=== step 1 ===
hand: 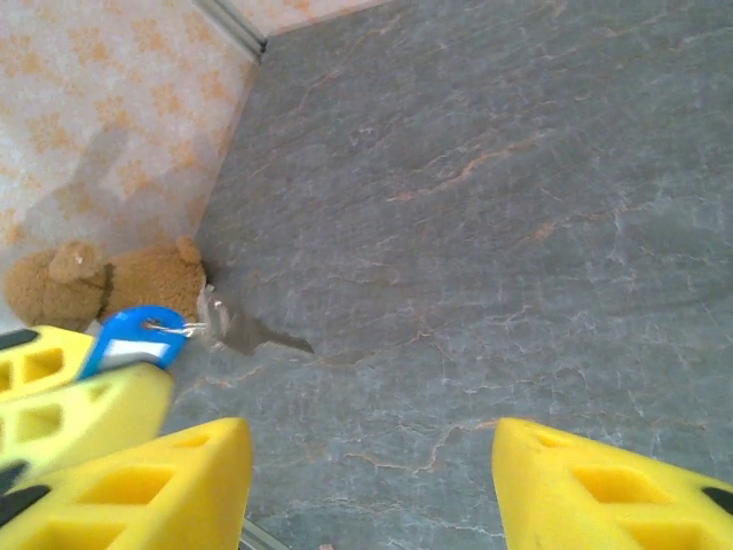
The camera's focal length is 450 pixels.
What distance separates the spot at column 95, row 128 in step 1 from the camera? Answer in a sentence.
Looking through the camera, the spot at column 95, row 128 in step 1 is about 65.5 cm away.
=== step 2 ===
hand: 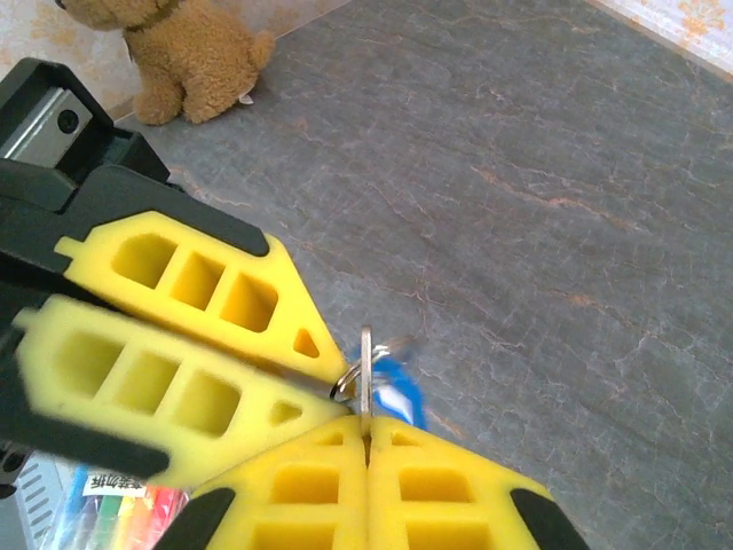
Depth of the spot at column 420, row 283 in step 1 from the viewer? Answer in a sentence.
The distance between the lens and the spot at column 420, row 283 in step 1 is 46.6 cm.
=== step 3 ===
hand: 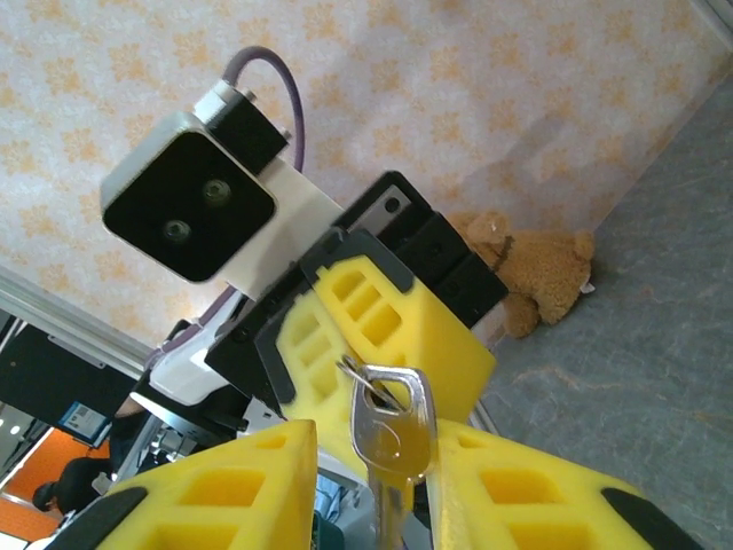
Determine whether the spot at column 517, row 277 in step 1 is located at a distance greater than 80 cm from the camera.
no
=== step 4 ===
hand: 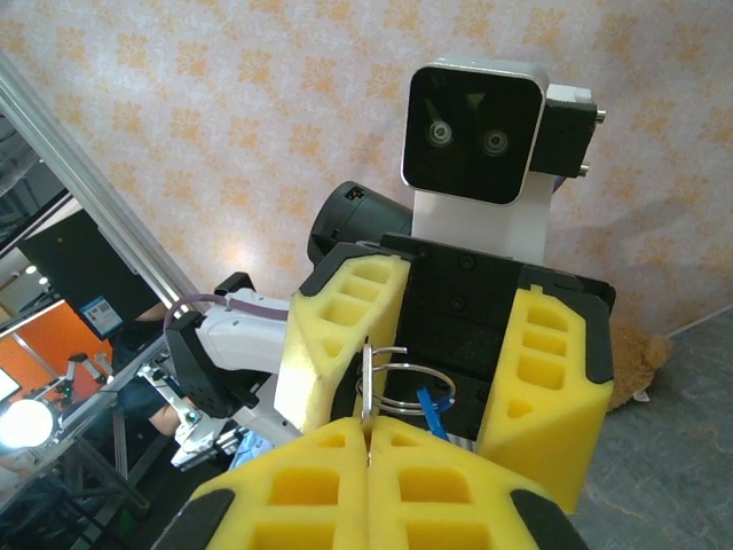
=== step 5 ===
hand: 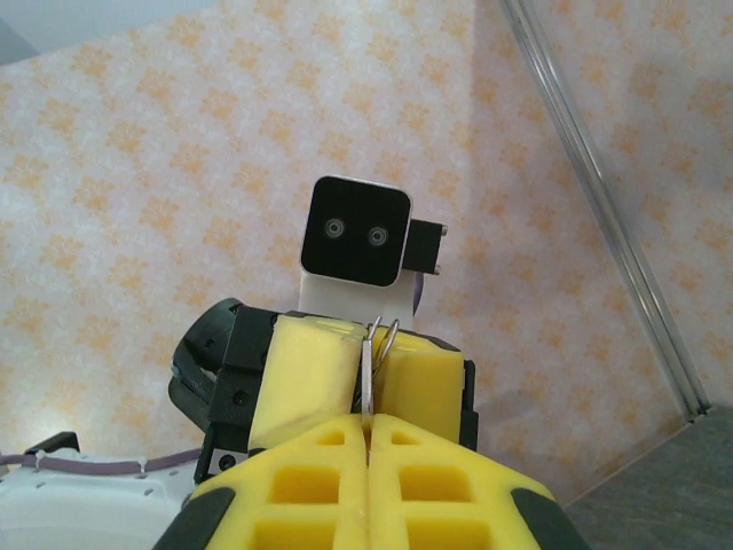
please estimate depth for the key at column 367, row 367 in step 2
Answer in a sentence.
The depth at the key at column 367, row 367 in step 2 is 8.9 cm.
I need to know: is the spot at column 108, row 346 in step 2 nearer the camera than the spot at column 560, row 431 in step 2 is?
yes
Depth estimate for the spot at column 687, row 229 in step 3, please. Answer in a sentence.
The spot at column 687, row 229 in step 3 sits 55.9 cm from the camera.
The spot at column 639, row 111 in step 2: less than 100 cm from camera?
yes
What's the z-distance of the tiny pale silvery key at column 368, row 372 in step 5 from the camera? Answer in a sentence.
The depth of the tiny pale silvery key at column 368, row 372 in step 5 is 9.4 cm.
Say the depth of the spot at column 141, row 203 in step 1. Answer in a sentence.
The spot at column 141, row 203 in step 1 appears at a camera distance of 72.0 cm.
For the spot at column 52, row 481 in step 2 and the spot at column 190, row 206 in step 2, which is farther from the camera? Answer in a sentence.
Depth comparison of the spot at column 52, row 481 in step 2 and the spot at column 190, row 206 in step 2: the farther is the spot at column 52, row 481 in step 2.
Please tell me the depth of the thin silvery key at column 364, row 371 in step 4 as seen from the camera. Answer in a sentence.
In camera coordinates, the thin silvery key at column 364, row 371 in step 4 has a depth of 9.9 cm.
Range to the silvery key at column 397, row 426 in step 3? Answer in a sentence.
The silvery key at column 397, row 426 in step 3 sits 9.0 cm from the camera.
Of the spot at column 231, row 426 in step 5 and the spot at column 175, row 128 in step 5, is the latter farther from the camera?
yes
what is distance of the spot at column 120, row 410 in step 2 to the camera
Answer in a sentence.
The distance from the camera to the spot at column 120, row 410 in step 2 comes out to 8.1 cm.
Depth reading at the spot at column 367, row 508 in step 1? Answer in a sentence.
The image puts the spot at column 367, row 508 in step 1 at a depth of 42.0 cm.
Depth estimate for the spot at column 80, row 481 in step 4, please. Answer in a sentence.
Looking through the camera, the spot at column 80, row 481 in step 4 is about 229.0 cm away.
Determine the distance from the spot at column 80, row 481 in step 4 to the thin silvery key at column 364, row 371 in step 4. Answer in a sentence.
The actual distance between the spot at column 80, row 481 in step 4 and the thin silvery key at column 364, row 371 in step 4 is close to 285.9 cm.
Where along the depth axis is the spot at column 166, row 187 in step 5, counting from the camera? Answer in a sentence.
Along the camera's viewing axis, the spot at column 166, row 187 in step 5 is 65.8 cm out.
